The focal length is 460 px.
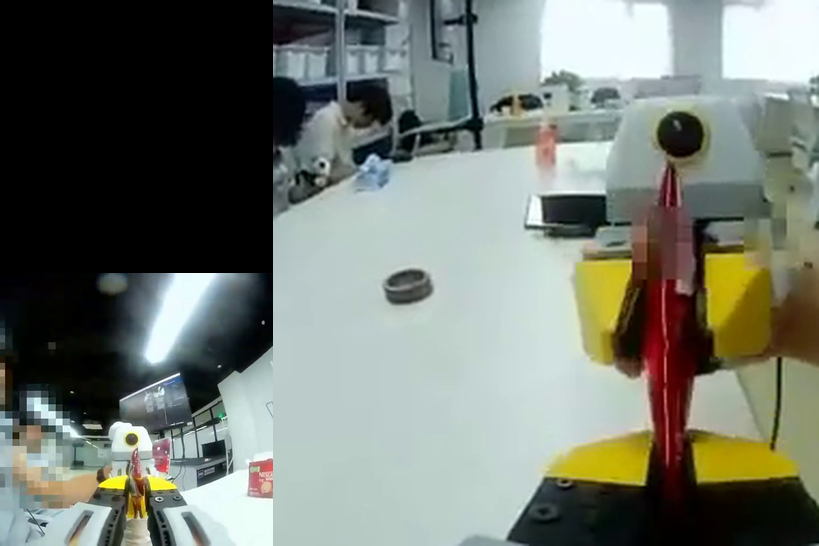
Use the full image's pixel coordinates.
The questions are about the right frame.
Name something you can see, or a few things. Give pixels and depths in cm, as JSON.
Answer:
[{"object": "counter", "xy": [336, 392], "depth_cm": 48.6}, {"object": "red coffee pouch", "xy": [669, 295], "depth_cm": 10.7}]

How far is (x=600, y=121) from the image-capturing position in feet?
10.07

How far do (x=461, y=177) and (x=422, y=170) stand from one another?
277 millimetres

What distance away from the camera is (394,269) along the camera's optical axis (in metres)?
0.80

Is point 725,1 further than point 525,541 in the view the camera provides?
Yes

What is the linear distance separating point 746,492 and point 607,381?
39.2 cm

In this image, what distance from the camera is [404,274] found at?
71.2 cm

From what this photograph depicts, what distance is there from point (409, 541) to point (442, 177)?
4.282 ft

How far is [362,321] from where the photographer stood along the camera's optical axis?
63.4 centimetres

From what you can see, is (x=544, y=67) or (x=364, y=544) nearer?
(x=364, y=544)

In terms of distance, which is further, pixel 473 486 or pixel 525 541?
pixel 473 486

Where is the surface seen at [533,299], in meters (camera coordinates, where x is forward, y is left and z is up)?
(0.642, 0.017, -0.037)

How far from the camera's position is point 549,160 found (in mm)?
1416

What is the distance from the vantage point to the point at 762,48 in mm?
3933

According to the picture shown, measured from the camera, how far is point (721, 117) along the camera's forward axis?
7.47 inches

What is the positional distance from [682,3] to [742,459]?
496.2cm

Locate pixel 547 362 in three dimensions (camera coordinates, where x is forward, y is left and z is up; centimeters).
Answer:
(50.5, 0.2, -9.9)

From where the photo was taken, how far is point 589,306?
119 millimetres
